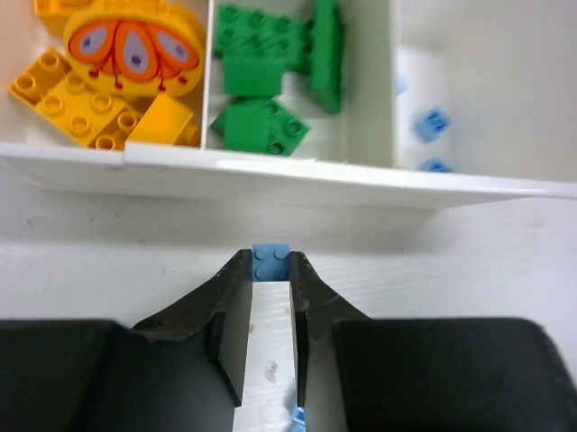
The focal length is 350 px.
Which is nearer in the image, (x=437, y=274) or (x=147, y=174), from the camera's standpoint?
(x=147, y=174)

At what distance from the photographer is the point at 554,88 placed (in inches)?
6.85

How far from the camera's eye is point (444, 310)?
23.2 cm

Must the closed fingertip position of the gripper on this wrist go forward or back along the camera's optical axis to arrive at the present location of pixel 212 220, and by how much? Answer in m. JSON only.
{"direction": "forward", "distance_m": 0.056}

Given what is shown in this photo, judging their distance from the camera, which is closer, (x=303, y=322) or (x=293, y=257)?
(x=303, y=322)

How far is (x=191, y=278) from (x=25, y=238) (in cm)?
8.8

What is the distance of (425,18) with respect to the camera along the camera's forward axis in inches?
8.90

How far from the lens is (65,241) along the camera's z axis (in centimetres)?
18.7

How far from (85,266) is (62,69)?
0.102 metres

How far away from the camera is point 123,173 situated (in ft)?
0.421

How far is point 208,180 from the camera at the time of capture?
0.138m

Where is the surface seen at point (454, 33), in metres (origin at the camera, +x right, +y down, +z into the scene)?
(0.111, -0.127, 0.236)

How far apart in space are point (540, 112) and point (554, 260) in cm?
13.3

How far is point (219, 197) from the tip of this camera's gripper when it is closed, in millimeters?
62

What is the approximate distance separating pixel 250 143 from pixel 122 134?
0.258ft

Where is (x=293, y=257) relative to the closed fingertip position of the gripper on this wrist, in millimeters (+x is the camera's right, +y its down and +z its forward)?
(7, -2, -15)

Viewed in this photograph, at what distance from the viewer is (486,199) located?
6.73 inches

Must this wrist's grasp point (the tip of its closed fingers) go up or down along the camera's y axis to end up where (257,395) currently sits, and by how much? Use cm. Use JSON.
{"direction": "down", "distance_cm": 8.3}

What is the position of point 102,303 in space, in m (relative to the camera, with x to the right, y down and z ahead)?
(-0.101, 0.044, 0.187)

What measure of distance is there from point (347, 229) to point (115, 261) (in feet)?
0.448

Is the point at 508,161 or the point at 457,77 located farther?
the point at 457,77

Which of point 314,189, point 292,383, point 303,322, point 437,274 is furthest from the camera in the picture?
point 437,274

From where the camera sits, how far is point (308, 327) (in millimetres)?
73

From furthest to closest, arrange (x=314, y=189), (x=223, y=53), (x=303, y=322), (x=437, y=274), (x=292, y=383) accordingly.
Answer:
(x=437, y=274) → (x=292, y=383) → (x=223, y=53) → (x=314, y=189) → (x=303, y=322)

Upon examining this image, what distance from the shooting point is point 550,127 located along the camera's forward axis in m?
0.175

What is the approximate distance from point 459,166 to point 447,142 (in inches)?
0.79

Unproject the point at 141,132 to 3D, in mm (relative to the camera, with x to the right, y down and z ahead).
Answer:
(-70, -42, 167)
